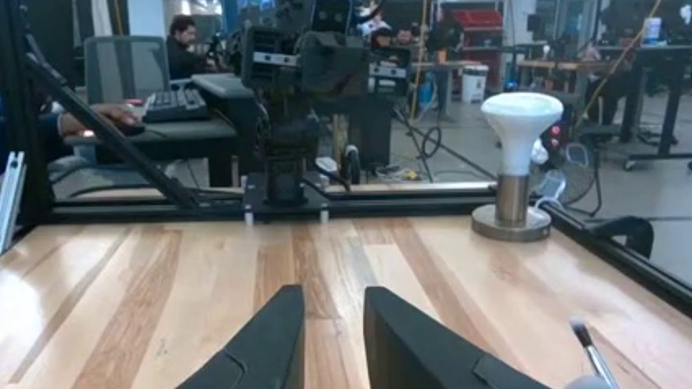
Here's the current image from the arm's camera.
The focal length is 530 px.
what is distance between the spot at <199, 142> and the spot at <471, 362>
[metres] 1.07 metres
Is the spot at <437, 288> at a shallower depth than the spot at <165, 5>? Yes
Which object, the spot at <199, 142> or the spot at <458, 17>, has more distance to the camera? The spot at <458, 17>
